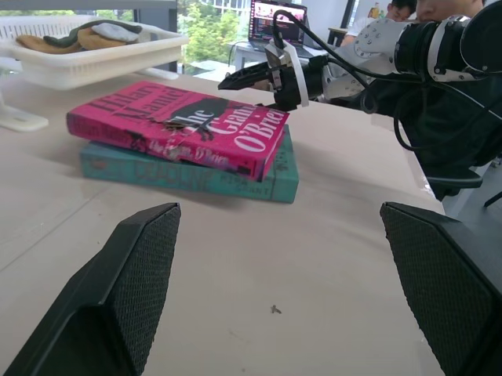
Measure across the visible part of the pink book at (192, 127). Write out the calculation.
Physical span ~ 23.1 cm
Edge pixels: (89, 102), (278, 148)
Span in pixels = sqrt((278 - 89)**2 + (148 - 102)**2) = 195 px
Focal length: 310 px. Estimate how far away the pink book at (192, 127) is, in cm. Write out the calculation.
Depth = focal length * physical span / span in pixels = 310 * 23.1 / 195 = 36.7 cm
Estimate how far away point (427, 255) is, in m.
0.08
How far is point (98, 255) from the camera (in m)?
0.07
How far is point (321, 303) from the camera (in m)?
0.24
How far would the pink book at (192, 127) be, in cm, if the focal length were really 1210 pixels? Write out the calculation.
Depth = focal length * physical span / span in pixels = 1210 * 23.1 / 195 = 143.3 cm
